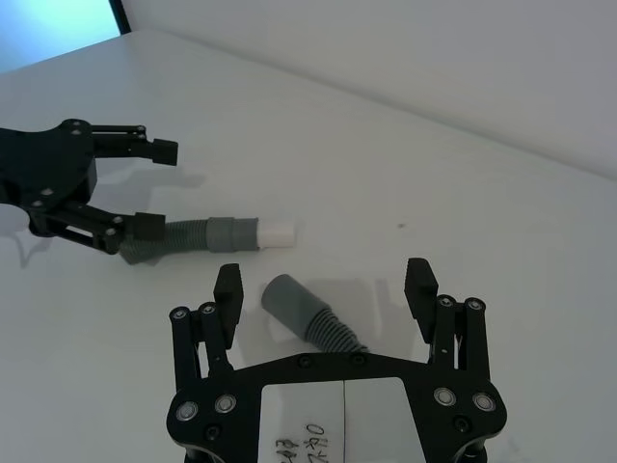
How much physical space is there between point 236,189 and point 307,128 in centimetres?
10.5

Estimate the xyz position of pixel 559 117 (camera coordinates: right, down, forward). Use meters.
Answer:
(0.215, -0.098, 0.323)

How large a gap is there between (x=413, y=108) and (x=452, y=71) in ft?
0.196

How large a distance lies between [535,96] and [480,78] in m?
0.050

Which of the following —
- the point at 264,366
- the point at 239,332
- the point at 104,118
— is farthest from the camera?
the point at 104,118

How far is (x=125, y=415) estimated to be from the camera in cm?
22.5

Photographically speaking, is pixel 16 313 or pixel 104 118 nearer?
pixel 16 313

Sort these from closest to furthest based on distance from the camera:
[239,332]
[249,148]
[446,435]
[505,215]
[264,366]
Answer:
[446,435], [264,366], [239,332], [505,215], [249,148]

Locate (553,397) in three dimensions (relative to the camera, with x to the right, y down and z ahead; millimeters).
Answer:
(140, 96, 216)

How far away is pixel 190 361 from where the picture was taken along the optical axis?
13.3cm

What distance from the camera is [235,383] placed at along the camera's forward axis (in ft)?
0.370

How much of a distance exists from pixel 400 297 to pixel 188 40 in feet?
1.658

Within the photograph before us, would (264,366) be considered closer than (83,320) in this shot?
Yes

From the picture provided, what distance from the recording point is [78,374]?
0.243 m

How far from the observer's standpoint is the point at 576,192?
312 millimetres

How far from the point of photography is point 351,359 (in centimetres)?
12.0

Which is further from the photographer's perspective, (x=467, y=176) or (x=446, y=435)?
(x=467, y=176)

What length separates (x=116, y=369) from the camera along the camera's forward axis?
243 millimetres

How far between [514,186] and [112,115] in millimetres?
426

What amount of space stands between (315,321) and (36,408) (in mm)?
182

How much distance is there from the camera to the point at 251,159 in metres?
0.363

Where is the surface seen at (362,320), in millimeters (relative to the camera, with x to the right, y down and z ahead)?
(35, 60, 253)

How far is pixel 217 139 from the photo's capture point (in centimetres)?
38.8
